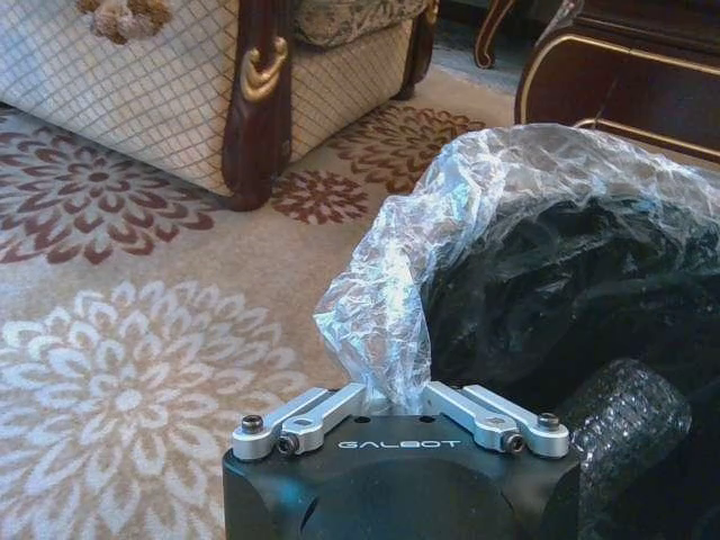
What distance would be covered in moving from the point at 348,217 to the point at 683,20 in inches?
23.95

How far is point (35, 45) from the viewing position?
837 mm

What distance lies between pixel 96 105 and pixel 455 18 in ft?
7.473

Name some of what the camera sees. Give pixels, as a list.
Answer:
- translucent plastic liner (450,236)

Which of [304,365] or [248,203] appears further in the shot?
[248,203]

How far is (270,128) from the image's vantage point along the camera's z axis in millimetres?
821

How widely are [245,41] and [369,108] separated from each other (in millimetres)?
592

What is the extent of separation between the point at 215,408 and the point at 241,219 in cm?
42.3

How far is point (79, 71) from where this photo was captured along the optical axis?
816 millimetres

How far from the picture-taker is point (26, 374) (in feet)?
1.881

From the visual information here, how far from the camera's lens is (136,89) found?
2.546 feet

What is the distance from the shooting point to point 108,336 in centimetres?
63.3

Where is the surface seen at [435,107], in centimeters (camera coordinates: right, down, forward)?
(23.5, -57.0, 147.9)

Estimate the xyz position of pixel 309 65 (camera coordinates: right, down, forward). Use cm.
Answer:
(-11.1, -42.2, 87.7)

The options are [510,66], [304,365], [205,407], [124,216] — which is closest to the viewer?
[205,407]

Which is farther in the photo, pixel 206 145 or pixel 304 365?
pixel 206 145

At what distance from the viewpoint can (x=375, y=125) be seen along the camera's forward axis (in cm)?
130.3

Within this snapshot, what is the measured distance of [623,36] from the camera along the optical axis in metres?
0.566
